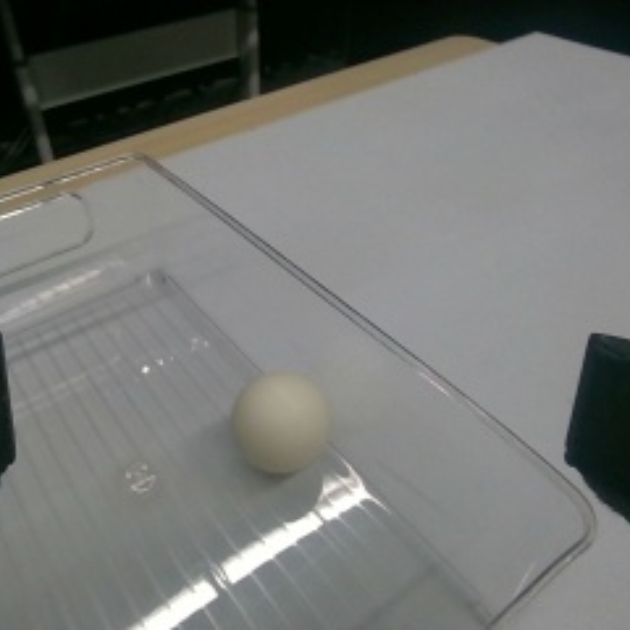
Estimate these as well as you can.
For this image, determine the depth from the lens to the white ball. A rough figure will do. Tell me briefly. That's 9 inches.
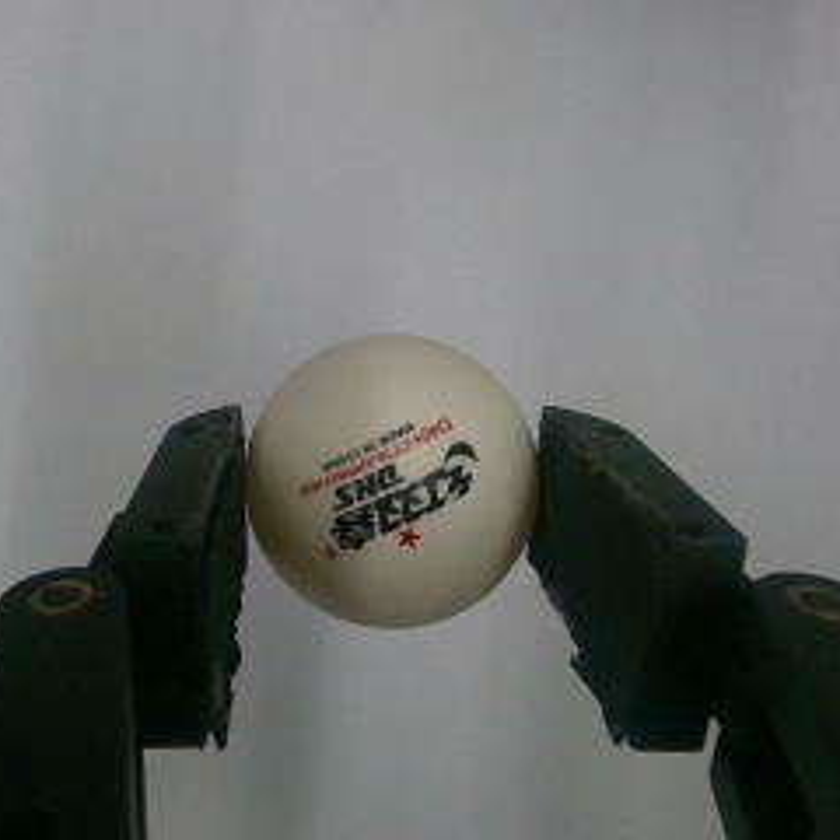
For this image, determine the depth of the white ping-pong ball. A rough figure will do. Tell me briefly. That's 3 inches.
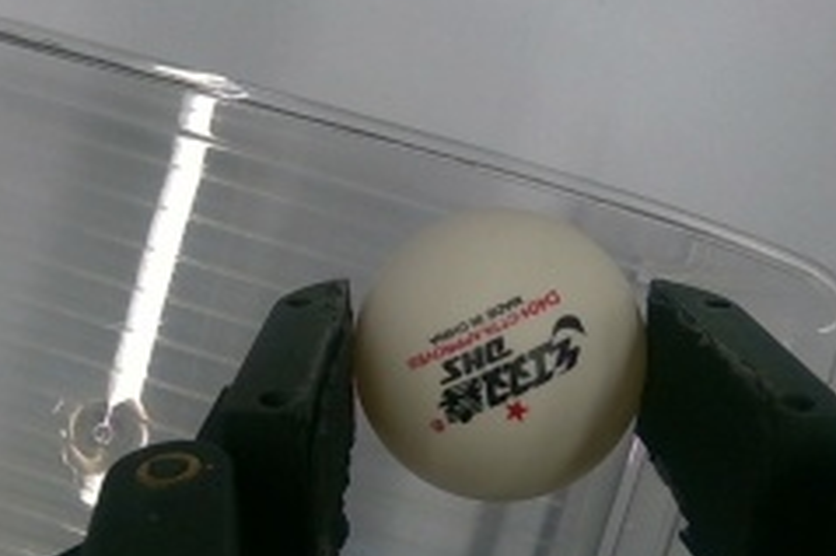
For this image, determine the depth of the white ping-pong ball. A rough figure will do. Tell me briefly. That's 3 inches.
